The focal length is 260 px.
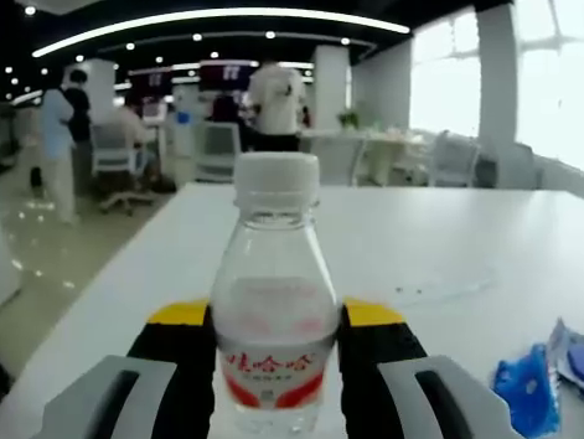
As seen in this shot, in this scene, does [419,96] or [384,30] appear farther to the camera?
[384,30]

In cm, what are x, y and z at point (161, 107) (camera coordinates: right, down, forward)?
(-154.5, -130.9, 264.3)

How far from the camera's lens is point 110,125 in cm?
197.9

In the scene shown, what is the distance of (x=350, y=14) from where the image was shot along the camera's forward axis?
3.16 meters

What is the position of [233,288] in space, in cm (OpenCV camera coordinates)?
(-2.0, 2.5, 8.9)

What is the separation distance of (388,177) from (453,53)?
2.04m

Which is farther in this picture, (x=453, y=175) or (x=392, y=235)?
(x=453, y=175)

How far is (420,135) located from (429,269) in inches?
129.69

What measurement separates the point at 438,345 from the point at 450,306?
86 mm

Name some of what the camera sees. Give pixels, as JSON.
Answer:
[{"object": "small clear water bottle", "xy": [274, 314]}, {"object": "blue pouch", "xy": [526, 391]}]

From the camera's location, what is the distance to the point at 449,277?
1.292 ft

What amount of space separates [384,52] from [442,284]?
5.55m

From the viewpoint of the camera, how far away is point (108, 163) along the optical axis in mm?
2112

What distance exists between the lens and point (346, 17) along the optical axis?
299.7cm

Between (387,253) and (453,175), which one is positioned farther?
(453,175)

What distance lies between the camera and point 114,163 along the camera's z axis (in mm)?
2132

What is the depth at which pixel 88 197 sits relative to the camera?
236.4cm

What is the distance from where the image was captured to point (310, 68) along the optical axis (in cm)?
497.8
